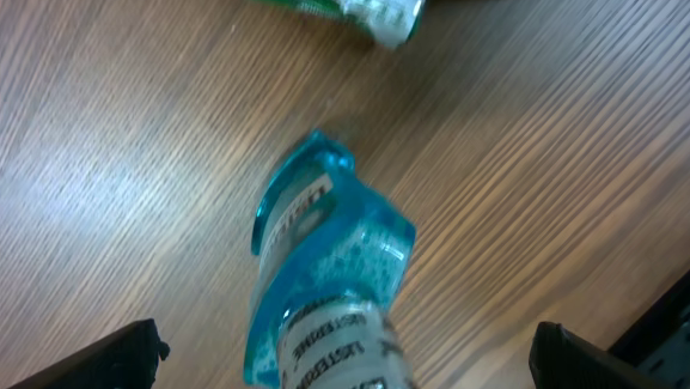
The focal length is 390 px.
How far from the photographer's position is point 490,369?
326 mm

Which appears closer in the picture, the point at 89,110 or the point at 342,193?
the point at 342,193

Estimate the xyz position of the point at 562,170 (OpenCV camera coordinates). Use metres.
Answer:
(0.154, -0.017, 0.273)

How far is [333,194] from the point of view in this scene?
0.135 metres

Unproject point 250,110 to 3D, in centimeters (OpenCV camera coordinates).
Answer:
(-5.4, -4.7, 22.1)

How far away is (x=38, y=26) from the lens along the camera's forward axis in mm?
190

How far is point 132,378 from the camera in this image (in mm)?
84

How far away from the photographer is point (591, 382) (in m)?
0.071

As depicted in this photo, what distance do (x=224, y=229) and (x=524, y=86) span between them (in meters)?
0.209

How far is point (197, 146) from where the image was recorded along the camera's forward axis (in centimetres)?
22.2

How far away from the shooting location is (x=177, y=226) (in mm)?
235

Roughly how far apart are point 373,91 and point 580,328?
0.277m

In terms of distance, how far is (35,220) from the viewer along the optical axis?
0.719ft

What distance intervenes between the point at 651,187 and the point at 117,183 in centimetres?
37.1

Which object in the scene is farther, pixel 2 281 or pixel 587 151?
pixel 587 151

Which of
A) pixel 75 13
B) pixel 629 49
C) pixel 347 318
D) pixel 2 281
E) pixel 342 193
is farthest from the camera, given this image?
pixel 629 49

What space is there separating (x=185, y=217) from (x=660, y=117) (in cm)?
33.0

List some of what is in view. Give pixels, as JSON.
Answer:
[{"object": "green pack", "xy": [346, 1]}]
